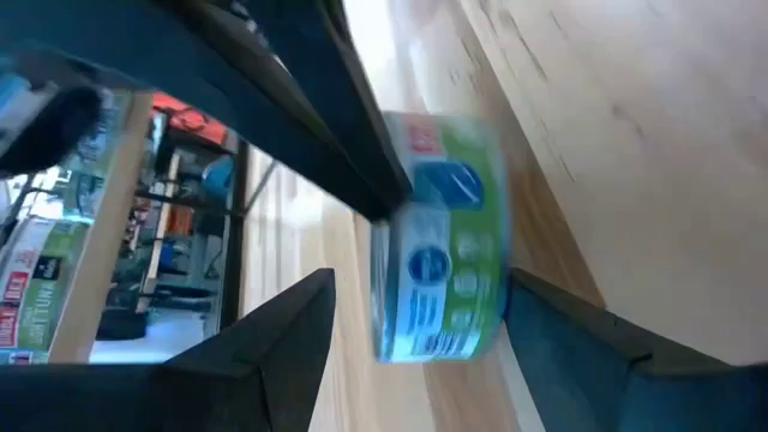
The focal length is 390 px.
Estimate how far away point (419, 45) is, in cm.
22.0
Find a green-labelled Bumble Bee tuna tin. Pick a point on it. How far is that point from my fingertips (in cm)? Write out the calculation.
Where the fingertips would meet: at (422, 287), depth ≈ 11.0 cm
Green-labelled Bumble Bee tuna tin: at (441, 245), depth ≈ 9.5 cm
Forward = object depth - fingertip depth = 9.5 - 11.0 = -1.5 cm
Right of the fingertips ≈ 0.3 cm
Down from the fingertips ≈ -1.3 cm
Straight-line distance = √(forward² + right² + down²) = √((-1.5)² + 0.3² + (-1.3)²) = 2.0 cm
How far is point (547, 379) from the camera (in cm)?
8.1
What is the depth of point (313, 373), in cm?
8.5
